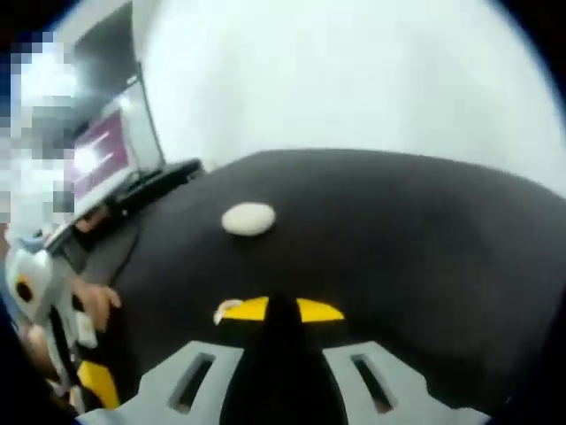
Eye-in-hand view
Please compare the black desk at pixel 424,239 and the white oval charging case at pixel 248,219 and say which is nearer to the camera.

black desk

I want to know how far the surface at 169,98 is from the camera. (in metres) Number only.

1.065

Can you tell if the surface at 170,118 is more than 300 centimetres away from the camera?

No

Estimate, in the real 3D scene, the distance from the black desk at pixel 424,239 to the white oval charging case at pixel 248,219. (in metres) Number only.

0.179

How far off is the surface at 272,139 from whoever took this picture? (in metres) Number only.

0.655

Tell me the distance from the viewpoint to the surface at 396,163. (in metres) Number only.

0.305

